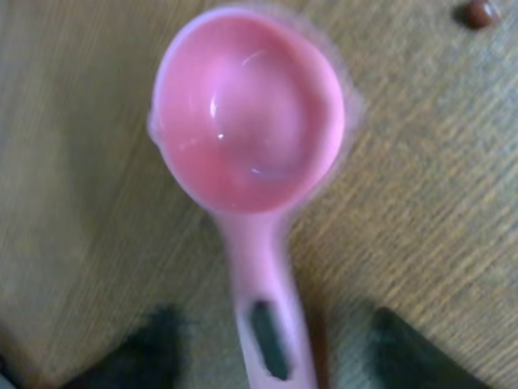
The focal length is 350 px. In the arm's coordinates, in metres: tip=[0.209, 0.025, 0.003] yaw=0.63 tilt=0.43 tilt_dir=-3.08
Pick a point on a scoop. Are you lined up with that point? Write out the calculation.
Scoop: pixel (248, 113)
Where the gripper would land: (298, 300)
Gap right in the image ≈ -0.013 m
Gap up in the image ≈ 0.055 m
Image right, in the arm's axes = (cos(yaw), sin(yaw)) = (cos(0.63), sin(0.63)) = (0.808, 0.589)
Image up, in the arm's axes = (-sin(yaw), cos(yaw)) = (-0.589, 0.808)
Move = gap right * image right + gap up * image up = -0.013 * (0.808, 0.589) + 0.055 * (-0.589, 0.808) = (-0.043, 0.037) m
Goal = tip + move = (0.209, 0.025) + (-0.043, 0.037) = (0.166, 0.062) m
Length of the move = sqrt((-0.043)^2 + 0.037^2) = 0.057 m
Lined up (within 0.02 m)? 0.057 >= 0.02, so no
